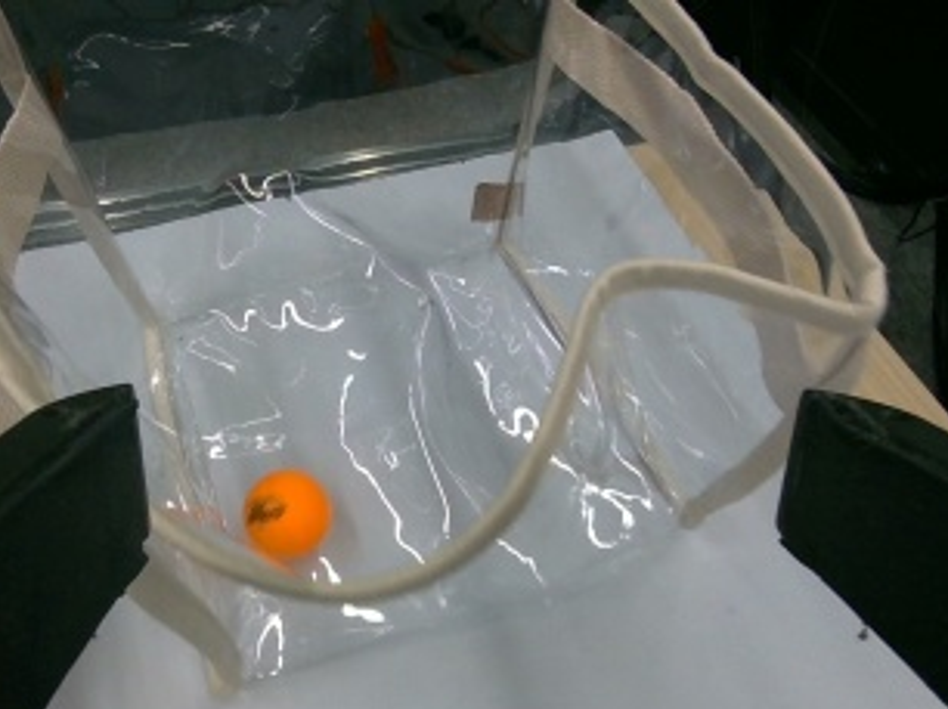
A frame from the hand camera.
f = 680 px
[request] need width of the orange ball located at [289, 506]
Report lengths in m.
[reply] About 0.040 m.
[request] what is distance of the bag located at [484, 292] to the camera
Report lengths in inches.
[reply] Looks like 16.3 in.
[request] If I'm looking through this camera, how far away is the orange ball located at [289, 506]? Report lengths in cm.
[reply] Its depth is about 31.1 cm.
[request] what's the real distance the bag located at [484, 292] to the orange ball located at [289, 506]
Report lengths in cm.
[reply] Just about 18.2 cm.
